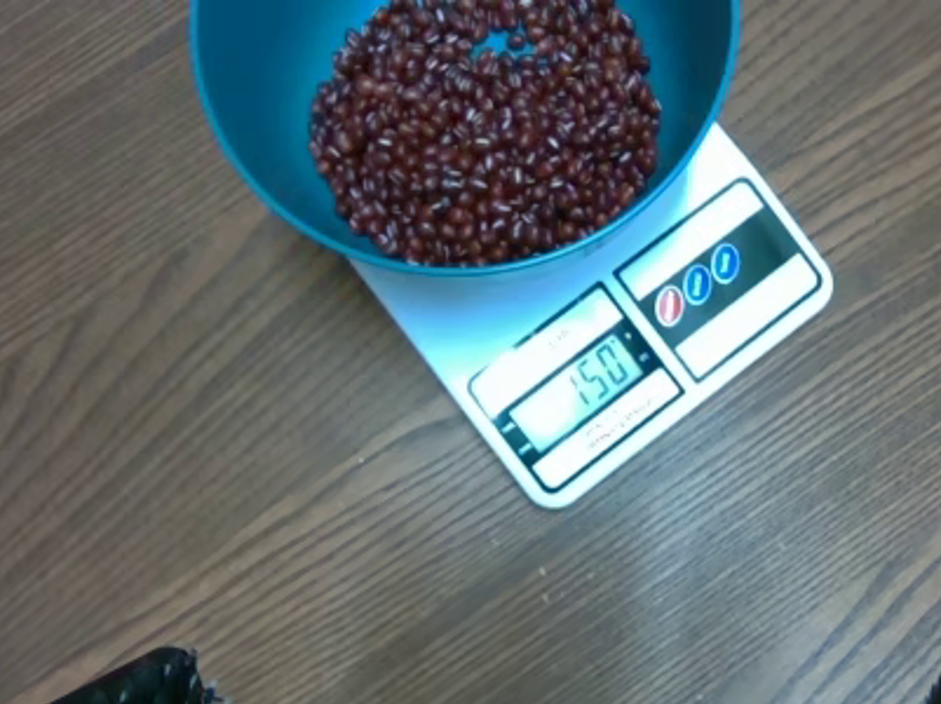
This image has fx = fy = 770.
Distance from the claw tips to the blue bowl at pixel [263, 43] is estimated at 10 inches.
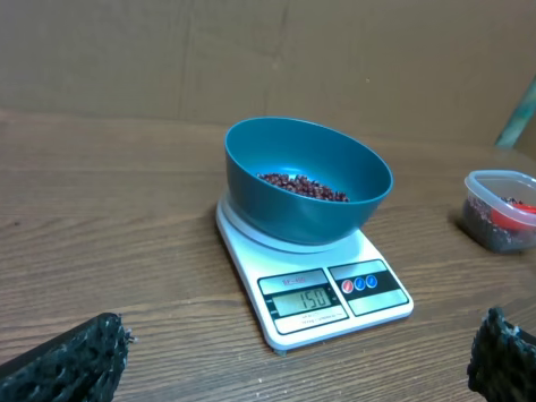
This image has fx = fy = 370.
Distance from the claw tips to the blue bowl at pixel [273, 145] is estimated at 14 inches.
